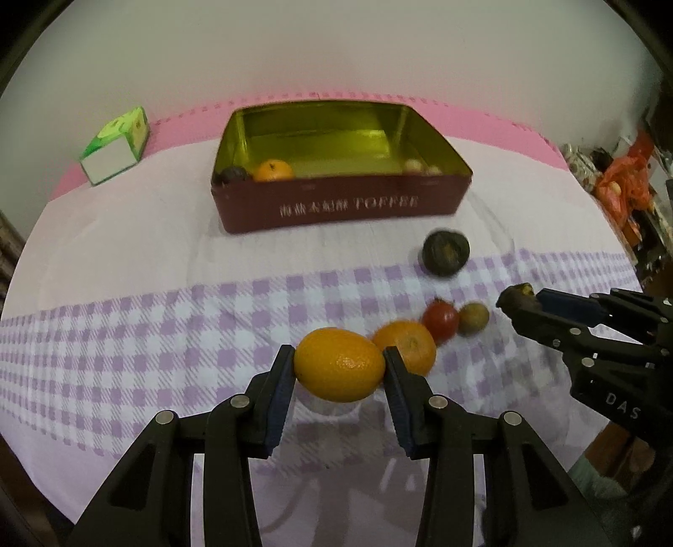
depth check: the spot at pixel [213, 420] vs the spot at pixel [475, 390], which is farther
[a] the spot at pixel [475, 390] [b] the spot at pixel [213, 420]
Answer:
a
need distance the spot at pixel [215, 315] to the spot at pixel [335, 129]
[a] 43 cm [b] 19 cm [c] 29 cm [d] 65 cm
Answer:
c
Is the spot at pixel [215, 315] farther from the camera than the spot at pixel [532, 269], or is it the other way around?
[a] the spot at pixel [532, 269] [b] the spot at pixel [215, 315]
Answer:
a
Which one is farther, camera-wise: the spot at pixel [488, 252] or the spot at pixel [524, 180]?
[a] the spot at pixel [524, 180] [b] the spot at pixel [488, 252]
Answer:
a
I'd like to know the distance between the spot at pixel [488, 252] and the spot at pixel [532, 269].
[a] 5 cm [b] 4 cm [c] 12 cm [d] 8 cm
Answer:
a
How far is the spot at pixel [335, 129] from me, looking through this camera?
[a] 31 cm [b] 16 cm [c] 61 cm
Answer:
a
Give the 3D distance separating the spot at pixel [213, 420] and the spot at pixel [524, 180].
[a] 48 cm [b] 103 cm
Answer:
a
